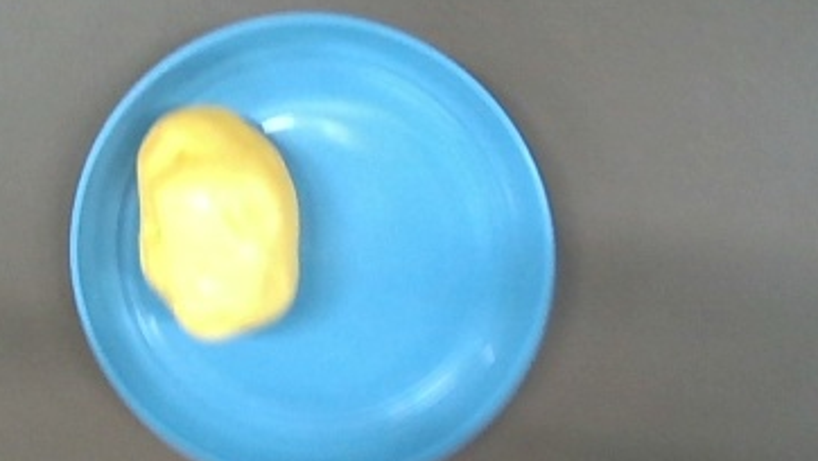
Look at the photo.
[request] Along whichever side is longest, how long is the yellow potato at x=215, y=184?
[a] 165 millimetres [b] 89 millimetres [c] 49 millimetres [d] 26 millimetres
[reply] [b] 89 millimetres
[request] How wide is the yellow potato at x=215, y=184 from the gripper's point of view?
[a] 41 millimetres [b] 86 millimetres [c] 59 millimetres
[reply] [c] 59 millimetres
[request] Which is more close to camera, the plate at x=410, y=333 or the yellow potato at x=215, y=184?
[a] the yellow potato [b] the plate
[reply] [a] the yellow potato
